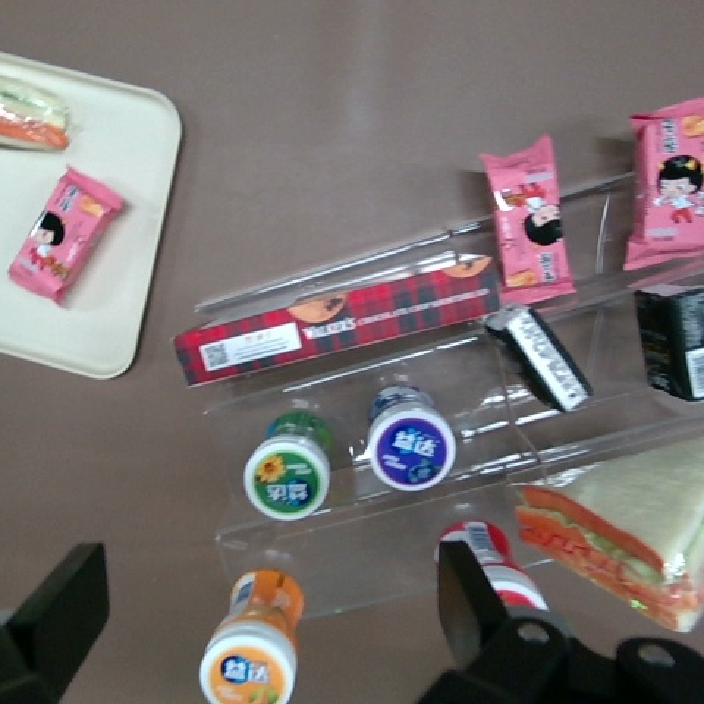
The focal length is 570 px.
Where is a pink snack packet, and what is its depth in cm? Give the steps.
Pixel: (676, 138)
Edge pixels: (667, 259), (675, 105)
Span in the image = sqrt((675 - 667)^2 + (259 - 105)^2) = 154 px
Actual span: about 11.2 cm
Distance = focal length * actual span / span in the image = 570 * 11.2 / 154 = 41.5 cm
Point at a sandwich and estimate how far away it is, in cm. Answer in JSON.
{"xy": [653, 524], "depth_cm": 28.6}
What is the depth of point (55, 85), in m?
0.508
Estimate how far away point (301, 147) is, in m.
0.499
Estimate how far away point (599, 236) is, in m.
0.487
